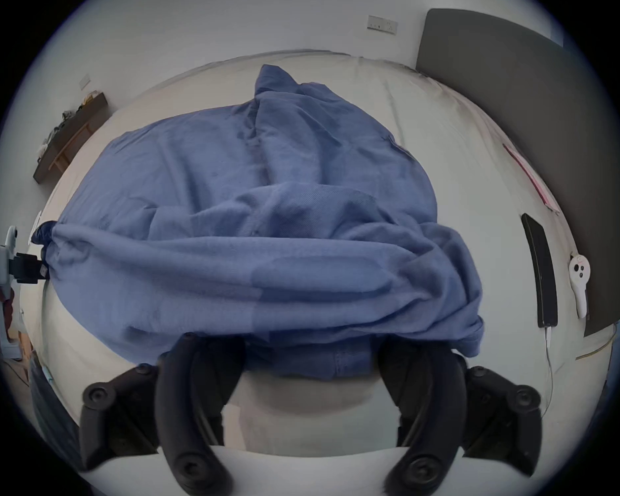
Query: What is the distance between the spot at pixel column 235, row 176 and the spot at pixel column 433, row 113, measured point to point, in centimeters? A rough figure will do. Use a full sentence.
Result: distance from the spot at pixel column 235, row 176 to the spot at pixel column 433, row 113 is roughly 38 cm
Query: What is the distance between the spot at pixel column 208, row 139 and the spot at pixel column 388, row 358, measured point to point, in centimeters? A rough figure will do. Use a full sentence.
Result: distance from the spot at pixel column 208, row 139 to the spot at pixel column 388, row 358 is roughly 27 cm
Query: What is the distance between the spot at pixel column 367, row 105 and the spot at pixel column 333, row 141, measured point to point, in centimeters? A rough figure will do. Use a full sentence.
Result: distance from the spot at pixel column 367, row 105 to the spot at pixel column 333, row 141 is roughly 14 cm
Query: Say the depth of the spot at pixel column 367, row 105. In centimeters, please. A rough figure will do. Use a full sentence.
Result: The spot at pixel column 367, row 105 is at a depth of 23 cm.
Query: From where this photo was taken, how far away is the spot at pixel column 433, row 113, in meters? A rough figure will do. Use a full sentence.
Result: In camera coordinates, the spot at pixel column 433, row 113 has a depth of 0.25 m.
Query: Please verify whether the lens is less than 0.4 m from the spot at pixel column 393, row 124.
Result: yes
